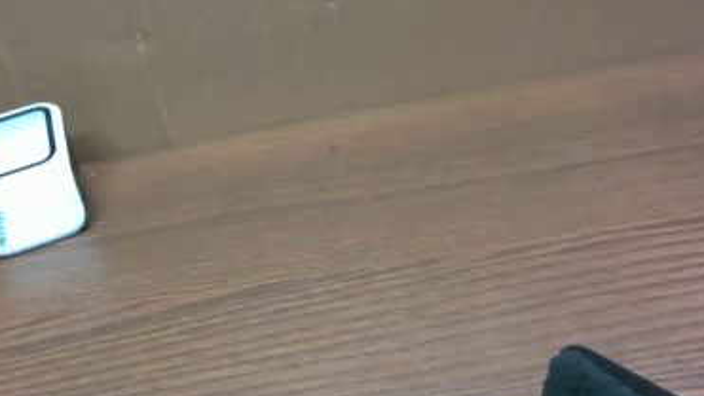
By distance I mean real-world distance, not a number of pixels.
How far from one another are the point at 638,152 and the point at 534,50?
0.559ft

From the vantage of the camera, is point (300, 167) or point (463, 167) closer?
point (463, 167)

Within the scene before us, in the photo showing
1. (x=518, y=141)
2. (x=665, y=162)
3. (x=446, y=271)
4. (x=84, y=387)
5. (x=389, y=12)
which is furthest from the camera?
(x=389, y=12)

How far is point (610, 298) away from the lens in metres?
0.363

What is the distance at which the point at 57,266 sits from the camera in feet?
1.537

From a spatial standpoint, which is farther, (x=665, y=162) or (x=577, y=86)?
(x=577, y=86)

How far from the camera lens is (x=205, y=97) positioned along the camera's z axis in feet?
2.005

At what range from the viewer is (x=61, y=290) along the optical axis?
440 millimetres

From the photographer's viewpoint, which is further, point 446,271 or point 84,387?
point 446,271

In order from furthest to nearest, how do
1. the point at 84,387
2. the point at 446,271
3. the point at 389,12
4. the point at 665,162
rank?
1. the point at 389,12
2. the point at 665,162
3. the point at 446,271
4. the point at 84,387

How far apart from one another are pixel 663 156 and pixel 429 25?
229 millimetres

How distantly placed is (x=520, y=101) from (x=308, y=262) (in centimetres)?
27.8

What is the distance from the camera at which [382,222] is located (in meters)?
0.456

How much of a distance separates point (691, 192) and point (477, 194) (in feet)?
0.430

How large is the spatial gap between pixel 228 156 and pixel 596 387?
20.73 inches

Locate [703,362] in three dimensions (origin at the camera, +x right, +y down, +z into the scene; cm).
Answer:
(16.0, 7.6, 32.0)

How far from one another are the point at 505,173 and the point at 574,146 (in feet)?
0.203

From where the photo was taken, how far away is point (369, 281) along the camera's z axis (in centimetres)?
40.2

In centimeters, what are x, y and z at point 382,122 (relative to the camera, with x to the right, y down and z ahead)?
(2.7, -7.3, 59.8)

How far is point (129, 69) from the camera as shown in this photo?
0.589 metres

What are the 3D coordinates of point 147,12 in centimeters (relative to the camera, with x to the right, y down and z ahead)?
(-19.7, -18.0, 56.2)

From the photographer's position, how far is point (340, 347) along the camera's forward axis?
356mm

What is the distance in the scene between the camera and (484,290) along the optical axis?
1.252ft
